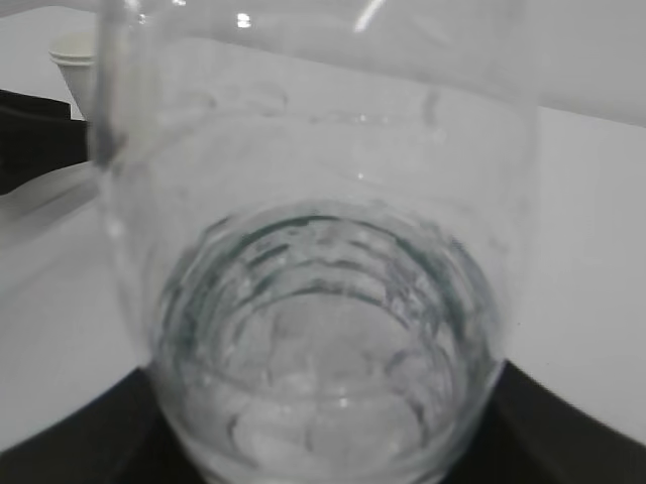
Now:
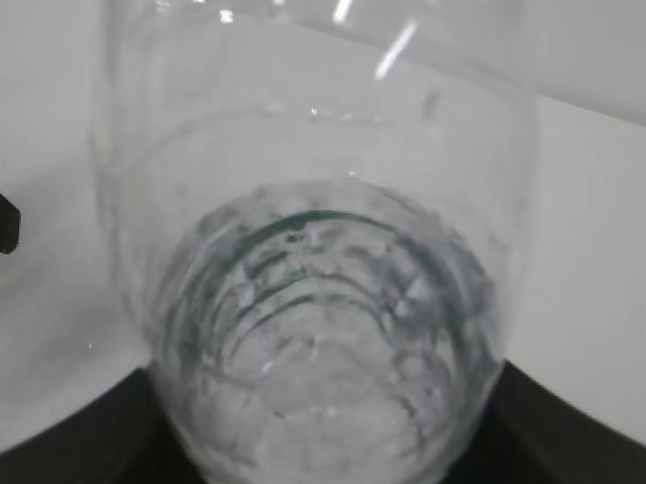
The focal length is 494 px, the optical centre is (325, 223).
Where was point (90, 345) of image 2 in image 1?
hidden
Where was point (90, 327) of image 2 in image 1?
hidden
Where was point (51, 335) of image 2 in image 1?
hidden
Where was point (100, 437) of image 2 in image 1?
on the gripper
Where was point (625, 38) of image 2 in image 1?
out of view
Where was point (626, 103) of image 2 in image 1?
out of view
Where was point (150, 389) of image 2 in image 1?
on the gripper
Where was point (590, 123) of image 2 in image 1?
out of view
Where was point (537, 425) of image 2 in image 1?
on the gripper
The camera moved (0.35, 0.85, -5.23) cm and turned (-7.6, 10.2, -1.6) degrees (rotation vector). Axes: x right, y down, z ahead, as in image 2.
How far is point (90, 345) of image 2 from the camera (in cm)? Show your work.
In image 1: hidden, so can't triangulate
Estimated depth ≈ 24.6 cm
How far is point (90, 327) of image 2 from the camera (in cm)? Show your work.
In image 1: hidden, so can't triangulate
Estimated depth ≈ 25.3 cm
